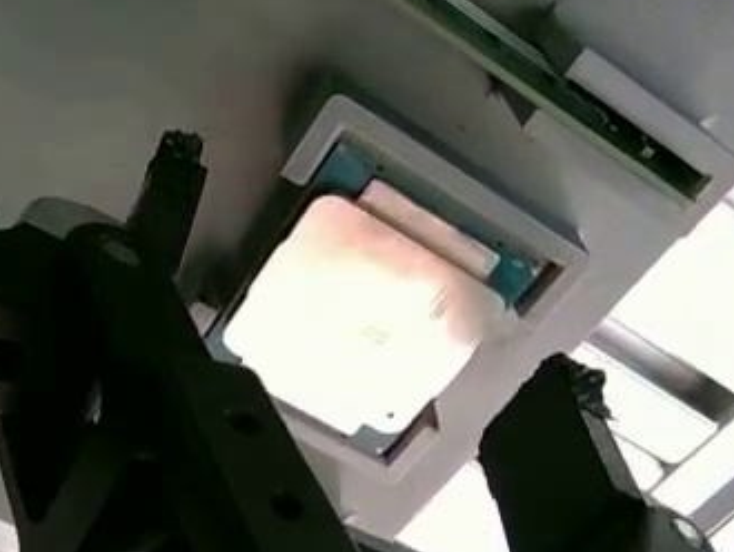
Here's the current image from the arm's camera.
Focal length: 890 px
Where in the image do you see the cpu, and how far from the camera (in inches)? (x=361, y=314), 6.5 inches
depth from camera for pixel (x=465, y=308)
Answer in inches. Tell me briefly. 6.6 inches.
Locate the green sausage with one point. This photo doesn't show any green sausage.
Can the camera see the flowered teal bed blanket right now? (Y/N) N
